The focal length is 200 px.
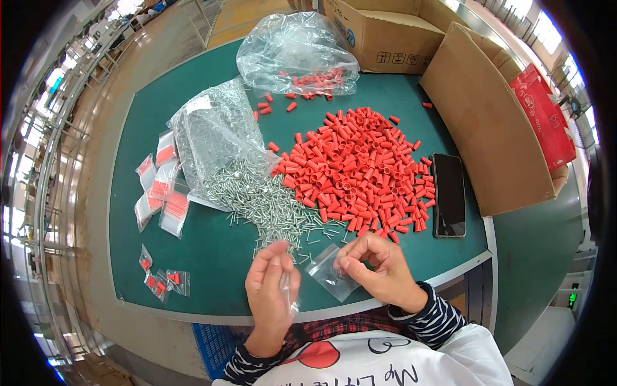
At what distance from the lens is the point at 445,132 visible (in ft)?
1.120

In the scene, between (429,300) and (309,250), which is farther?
(309,250)

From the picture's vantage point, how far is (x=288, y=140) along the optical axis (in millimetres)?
369

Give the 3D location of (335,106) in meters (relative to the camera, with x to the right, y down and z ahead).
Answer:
(0.068, -0.189, 0.380)

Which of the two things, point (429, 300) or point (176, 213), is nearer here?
point (429, 300)

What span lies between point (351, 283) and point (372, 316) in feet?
0.513

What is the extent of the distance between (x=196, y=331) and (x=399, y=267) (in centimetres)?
99.2

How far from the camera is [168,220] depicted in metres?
0.341

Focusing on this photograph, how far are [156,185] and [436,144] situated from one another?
61.4cm

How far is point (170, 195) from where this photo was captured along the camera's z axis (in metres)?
0.353

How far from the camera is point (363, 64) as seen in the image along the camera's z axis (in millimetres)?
361

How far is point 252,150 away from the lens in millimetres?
332

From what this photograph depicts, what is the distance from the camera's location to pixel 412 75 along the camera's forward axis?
0.381 m

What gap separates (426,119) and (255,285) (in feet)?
1.495

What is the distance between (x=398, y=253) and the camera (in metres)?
0.206

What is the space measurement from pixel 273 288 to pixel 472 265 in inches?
14.84

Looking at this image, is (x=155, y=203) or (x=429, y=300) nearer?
(x=429, y=300)

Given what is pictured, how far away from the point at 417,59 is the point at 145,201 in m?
0.721

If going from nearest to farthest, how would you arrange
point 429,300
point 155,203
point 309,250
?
point 429,300
point 309,250
point 155,203

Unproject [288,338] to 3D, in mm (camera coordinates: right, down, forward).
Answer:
(-28, 286, 322)

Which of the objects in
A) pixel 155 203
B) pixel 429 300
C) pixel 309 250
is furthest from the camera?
pixel 155 203

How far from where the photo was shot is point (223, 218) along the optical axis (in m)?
0.343

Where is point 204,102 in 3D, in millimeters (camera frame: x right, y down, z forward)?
(-189, -181, 316)
